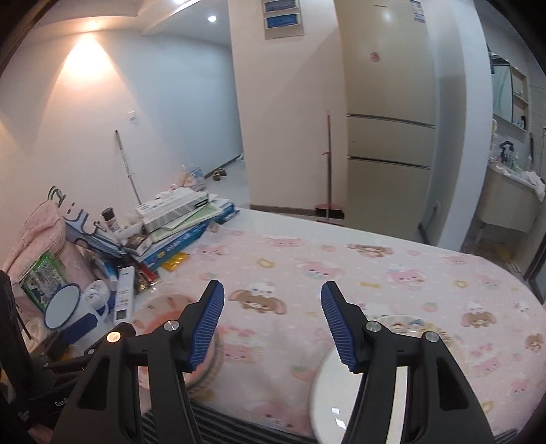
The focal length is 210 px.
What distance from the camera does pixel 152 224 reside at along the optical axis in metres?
0.44

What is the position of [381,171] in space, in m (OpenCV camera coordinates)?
(0.613, -0.332, 1.038)

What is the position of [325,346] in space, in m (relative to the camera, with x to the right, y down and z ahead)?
(0.072, 0.158, 0.250)

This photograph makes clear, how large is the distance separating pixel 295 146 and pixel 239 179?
1562 mm

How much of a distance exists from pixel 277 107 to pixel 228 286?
1561mm

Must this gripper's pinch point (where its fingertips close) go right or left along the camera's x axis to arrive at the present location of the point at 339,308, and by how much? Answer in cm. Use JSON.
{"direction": "right", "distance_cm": 3.0}

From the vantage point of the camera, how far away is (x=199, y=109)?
264.7cm

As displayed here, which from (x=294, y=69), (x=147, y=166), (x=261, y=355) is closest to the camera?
(x=261, y=355)

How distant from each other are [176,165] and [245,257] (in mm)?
2572

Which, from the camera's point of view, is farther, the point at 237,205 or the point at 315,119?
the point at 237,205

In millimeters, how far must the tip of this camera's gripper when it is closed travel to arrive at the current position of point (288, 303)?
209

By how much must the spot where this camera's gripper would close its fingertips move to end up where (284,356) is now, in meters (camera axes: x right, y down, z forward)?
(0.015, 0.131, 0.115)

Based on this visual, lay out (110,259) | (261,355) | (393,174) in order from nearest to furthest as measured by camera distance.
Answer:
(261,355), (110,259), (393,174)

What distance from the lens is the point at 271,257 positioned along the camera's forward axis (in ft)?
1.37

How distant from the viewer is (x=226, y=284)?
0.36m

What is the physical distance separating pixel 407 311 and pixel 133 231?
58.6cm

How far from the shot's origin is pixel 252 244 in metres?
0.46

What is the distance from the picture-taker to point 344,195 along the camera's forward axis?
145.0 cm

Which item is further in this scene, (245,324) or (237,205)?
(237,205)

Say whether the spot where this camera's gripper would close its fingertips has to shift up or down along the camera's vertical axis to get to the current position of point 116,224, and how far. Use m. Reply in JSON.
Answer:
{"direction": "up", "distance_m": 0.054}

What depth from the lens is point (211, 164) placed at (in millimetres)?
3185

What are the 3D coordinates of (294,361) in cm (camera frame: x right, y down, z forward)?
(2.8, 17.1, 23.6)

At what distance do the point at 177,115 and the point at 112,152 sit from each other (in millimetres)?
1101

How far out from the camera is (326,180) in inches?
64.98

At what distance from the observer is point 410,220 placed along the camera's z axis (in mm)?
1116

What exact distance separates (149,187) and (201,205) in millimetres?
2094
